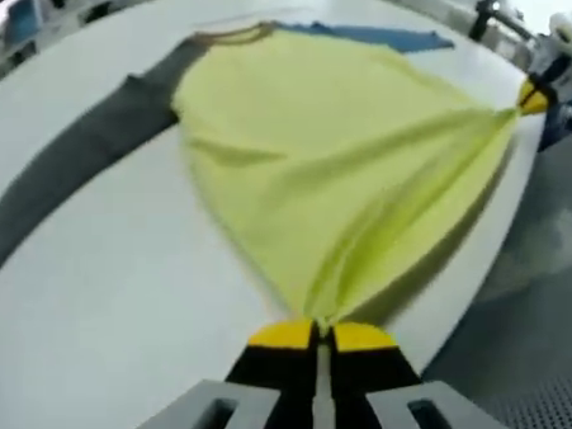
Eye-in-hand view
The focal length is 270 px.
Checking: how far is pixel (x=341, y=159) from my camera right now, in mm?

193 millimeters.

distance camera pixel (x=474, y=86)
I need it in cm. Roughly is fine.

32 centimeters.

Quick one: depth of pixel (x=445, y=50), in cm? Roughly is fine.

42 centimeters.

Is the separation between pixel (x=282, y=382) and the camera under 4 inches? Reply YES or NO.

YES.

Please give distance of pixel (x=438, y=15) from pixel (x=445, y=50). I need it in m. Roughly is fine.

4.46 meters.

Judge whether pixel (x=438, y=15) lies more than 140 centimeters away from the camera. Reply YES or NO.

YES.

